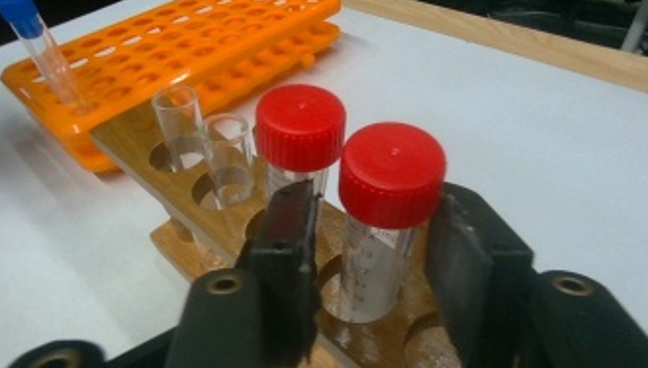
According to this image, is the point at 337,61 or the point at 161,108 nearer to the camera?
the point at 161,108

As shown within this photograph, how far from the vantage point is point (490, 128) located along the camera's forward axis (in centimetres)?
29.4

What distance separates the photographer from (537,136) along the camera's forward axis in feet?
0.928

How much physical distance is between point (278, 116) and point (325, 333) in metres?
0.055

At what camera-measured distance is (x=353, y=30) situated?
0.417 metres

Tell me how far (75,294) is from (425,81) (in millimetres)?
282

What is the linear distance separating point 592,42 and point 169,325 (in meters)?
1.862

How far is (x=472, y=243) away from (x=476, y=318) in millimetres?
13

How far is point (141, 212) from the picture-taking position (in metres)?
0.263

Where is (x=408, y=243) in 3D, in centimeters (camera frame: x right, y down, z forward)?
(1.5, 1.1, 7.7)

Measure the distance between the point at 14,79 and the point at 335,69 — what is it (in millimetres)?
237

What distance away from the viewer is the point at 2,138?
0.335 m

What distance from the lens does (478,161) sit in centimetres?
27.0

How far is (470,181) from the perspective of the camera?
258 millimetres

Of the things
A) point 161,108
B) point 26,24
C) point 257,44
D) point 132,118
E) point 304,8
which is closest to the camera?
point 161,108

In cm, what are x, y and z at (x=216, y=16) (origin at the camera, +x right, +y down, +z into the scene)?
(-8.9, -13.9, 35.8)

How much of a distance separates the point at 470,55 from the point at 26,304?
36.0cm

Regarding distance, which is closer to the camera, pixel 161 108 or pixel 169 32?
pixel 161 108

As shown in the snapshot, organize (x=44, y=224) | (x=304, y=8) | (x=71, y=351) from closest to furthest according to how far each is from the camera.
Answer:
1. (x=71, y=351)
2. (x=44, y=224)
3. (x=304, y=8)

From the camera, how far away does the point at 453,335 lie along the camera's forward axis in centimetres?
8.0

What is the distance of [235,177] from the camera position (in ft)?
0.444

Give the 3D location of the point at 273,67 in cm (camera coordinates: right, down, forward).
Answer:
(-4.0, -9.1, 33.8)

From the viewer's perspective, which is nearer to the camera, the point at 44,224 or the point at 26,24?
the point at 26,24
